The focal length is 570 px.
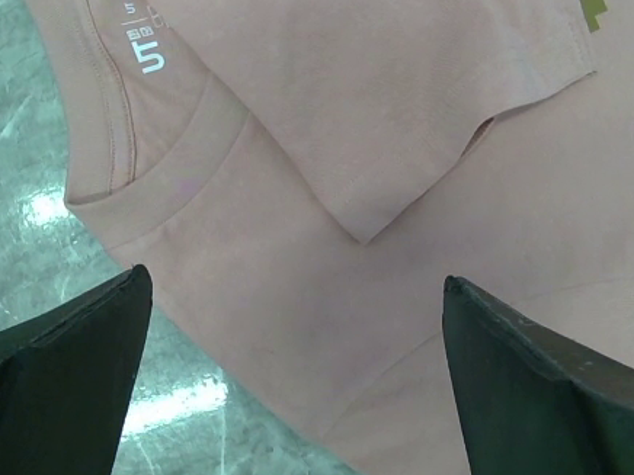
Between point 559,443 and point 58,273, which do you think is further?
point 58,273

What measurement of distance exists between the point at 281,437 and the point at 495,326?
18.6cm

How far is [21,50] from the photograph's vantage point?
0.814ft

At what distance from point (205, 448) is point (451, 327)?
0.556 feet

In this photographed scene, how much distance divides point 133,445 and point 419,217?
0.169 metres

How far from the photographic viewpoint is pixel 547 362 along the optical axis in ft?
0.292

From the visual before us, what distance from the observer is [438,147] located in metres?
0.260

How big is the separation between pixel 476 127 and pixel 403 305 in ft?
0.290

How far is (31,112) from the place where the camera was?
25.0cm

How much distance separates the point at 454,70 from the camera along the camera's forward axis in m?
0.258

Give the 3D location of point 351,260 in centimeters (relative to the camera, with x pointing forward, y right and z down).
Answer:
(26.4, 1.6, 1.1)

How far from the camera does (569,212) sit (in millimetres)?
270

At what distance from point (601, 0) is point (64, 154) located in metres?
0.260

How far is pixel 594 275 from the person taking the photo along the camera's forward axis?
0.273m

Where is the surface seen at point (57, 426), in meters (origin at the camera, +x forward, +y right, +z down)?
(0.099, -0.045, 0.033)

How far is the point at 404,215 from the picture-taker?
0.867 feet

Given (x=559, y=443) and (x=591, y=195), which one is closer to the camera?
(x=559, y=443)

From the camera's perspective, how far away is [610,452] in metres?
0.065

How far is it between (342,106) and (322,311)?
0.307ft

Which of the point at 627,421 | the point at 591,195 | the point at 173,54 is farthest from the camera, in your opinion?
the point at 591,195

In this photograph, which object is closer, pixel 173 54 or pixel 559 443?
pixel 559 443

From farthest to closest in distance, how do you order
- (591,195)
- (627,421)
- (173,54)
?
1. (591,195)
2. (173,54)
3. (627,421)

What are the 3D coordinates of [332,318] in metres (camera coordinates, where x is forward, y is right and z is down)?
(0.264, 0.007, 0.037)
